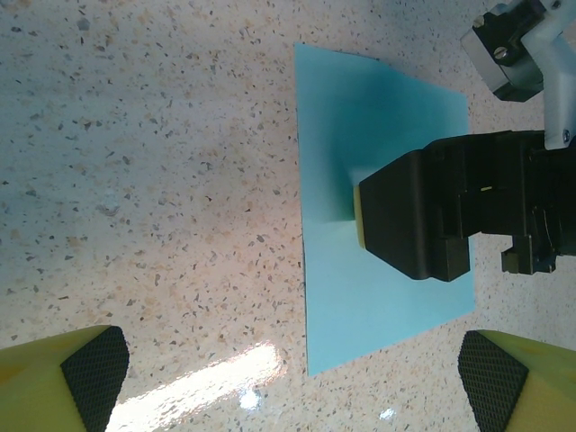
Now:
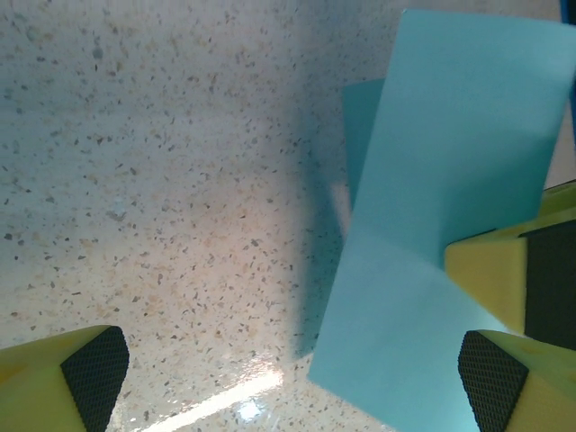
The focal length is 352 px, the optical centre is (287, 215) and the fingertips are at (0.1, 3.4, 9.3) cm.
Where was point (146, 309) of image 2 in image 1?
[142, 313]
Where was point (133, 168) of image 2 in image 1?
[126, 157]
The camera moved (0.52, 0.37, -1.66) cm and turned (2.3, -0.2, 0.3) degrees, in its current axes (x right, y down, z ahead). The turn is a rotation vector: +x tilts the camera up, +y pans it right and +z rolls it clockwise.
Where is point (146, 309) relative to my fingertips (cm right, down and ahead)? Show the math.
Match in image 1: (142, 313)
Lens distortion: small
With the camera's turn undone = (142, 313) rotated by (-2.3, 0.2, -0.3) degrees = (142, 329)
Disparity in y = 329 − 309 = 20 px
Pixels from centre = 329 − 215 = 114 px
Depth = (focal length × move down − pixels from centre × move ahead) ÷ disparity = (352 × 0.37 − 114 × (-1.66)) ÷ 20 = (130.24 − (-189.24)) ÷ 20 = 319.48 ÷ 20 = 16.0 cm
Right of the camera = (x − centre x) × depth ÷ focal length = (146 − 287) × 16.0 ÷ 352 = -6.4 cm
Down from the camera = (y − centre y) × depth ÷ focal length = (309 − 215) × 16.0 ÷ 352 = 4.3 cm
Offset = (right, down, depth) − fingertips = (-6.4, 4.3, 16.0) − (0.1, 3.4, 9.3) = (-6.5, 0.9, 6.7) cm
Between the fingers? no
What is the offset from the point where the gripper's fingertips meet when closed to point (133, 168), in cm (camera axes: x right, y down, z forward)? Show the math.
Match in image 1: (126, 157)
Lens distortion: small
With the camera's turn undone = (126, 157) rotated by (-2.3, 0.2, -0.3) degrees = (128, 172)
Disparity in x = 128 − 133 = -5 px, too small to triangulate
Depth by eye ≈ 16.2 cm
Right of the camera = (x − centre x) × depth ÷ focal length = (133 − 287) × 16.2 ÷ 352 = -7.1 cm
Down from the camera = (y − centre y) × depth ÷ focal length = (168 − 215) × 16.2 ÷ 352 = -2.2 cm
Offset = (right, down, depth) − fingertips = (-7.1, -2.2, 16.2) − (0.1, 3.4, 9.3) = (-7.2, -5.6, 6.9) cm
Between the fingers? no
